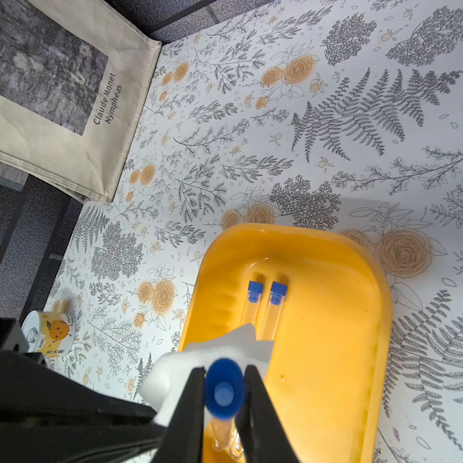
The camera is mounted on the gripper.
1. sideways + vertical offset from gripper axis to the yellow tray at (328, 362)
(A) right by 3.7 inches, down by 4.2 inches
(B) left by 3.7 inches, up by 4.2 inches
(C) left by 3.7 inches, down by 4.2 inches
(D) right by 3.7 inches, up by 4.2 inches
A
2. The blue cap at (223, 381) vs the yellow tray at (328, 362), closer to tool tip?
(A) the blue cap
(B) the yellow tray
A
